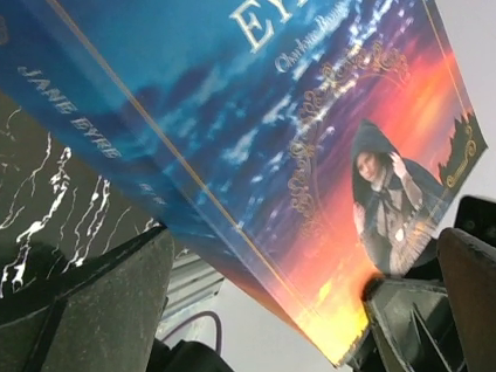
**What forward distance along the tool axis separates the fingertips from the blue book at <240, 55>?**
2.1 cm

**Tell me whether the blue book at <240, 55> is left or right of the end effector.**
left

